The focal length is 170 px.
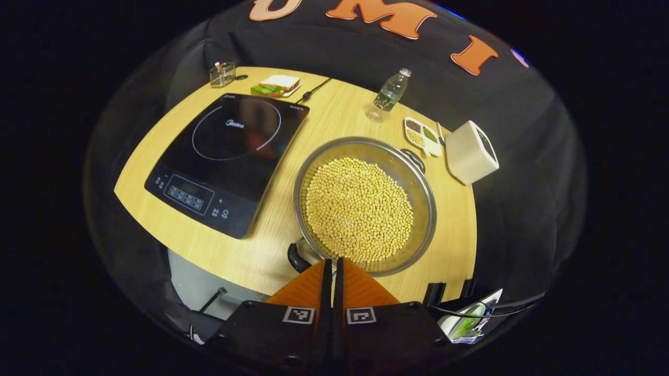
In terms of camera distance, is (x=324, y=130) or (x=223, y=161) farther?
(x=324, y=130)

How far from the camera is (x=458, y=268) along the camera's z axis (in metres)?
0.28

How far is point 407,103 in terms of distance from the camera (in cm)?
55.8

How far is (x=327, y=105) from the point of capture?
41.2 centimetres

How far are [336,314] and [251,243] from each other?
0.20m

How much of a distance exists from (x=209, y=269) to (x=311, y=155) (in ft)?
0.84

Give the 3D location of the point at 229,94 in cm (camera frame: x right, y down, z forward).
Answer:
(-26.3, -28.0, 29.6)

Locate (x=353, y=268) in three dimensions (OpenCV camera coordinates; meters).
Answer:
(0.017, 0.070, 0.121)

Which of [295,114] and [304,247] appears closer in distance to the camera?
[304,247]

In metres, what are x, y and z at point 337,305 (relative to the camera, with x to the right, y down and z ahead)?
(0.003, 0.071, 0.072)

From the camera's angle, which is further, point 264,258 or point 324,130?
point 324,130

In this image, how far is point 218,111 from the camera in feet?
0.86

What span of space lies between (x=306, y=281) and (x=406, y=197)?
0.844 feet

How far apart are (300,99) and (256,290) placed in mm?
475

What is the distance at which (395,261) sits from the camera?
224mm

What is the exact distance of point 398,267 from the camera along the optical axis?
0.21 metres

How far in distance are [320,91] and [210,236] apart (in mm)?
525

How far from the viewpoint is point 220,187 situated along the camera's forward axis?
0.20 m

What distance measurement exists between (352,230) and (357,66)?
2.104 ft

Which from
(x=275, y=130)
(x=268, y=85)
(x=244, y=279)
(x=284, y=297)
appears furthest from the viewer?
(x=268, y=85)

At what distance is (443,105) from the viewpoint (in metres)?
0.50

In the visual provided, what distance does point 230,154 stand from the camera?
0.23 meters

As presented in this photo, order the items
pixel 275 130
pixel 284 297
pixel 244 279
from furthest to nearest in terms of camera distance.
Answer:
pixel 275 130
pixel 244 279
pixel 284 297
